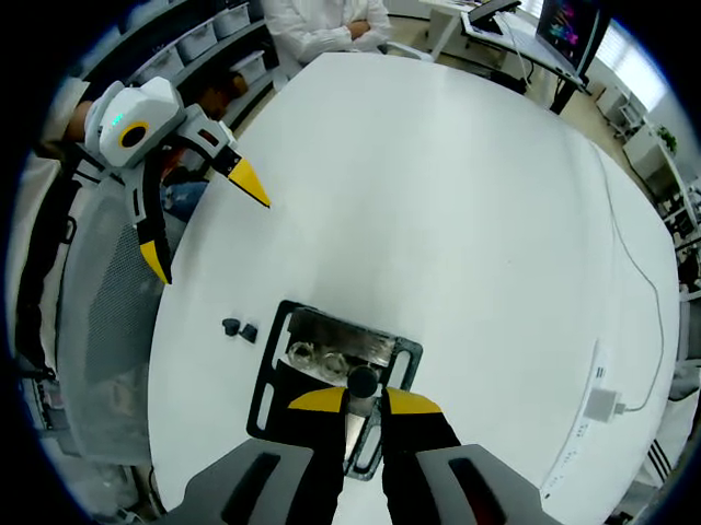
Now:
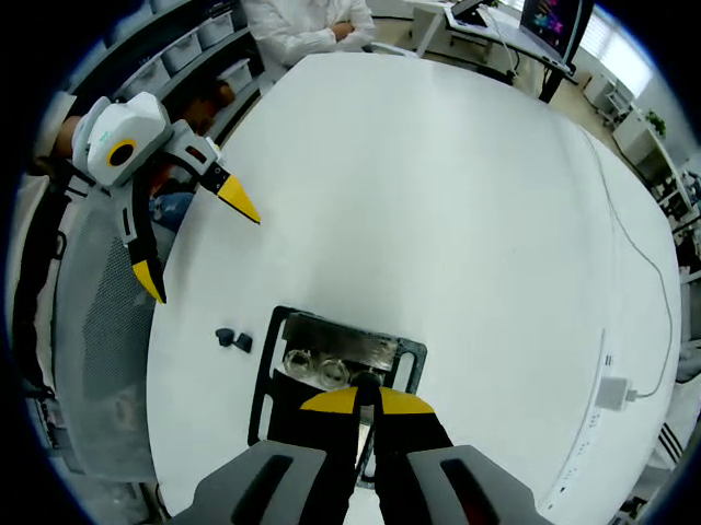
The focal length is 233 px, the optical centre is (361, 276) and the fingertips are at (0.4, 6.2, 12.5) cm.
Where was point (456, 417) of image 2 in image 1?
[454, 415]
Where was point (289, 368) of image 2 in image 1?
[293, 359]
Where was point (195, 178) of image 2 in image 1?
[207, 162]
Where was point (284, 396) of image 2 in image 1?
[285, 386]
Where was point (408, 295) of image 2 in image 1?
[407, 296]
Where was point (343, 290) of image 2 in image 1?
[346, 287]
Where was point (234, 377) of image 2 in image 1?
[237, 366]
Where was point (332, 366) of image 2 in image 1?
[333, 360]
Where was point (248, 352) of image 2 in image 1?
[252, 342]
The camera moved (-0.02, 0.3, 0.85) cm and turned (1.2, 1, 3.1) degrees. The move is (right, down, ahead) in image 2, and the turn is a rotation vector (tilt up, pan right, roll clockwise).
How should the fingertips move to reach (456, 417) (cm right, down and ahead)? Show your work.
Same point in image 1: (454, 415)
Lens distortion: too large to triangulate
Estimated depth ≈ 16.9 cm
Right of the camera ≈ 8.5 cm
Down from the camera ≈ 12.6 cm
Offset = (right, down, depth) − fingertips = (8.5, 12.6, 16.9) − (0.4, 6.2, 12.5) = (8.1, 6.4, 4.4) cm
Between the fingers? no
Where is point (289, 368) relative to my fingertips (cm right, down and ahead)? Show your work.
Same point in image 1: (293, 359)
Lens distortion: small
With the camera's turn undone = (293, 359) rotated by (-1.2, -1, -3.1) degrees = (293, 369)
Shift in x = 293 − 289 = 4 px, too small to triangulate
Estimated depth ≈ 14.1 cm
Right of the camera ≈ -4.7 cm
Down from the camera ≈ 6.1 cm
Offset = (right, down, depth) − fingertips = (-4.7, 6.1, 14.1) − (0.4, 6.2, 12.5) = (-5.1, -0.1, 1.6) cm
Between the fingers? no
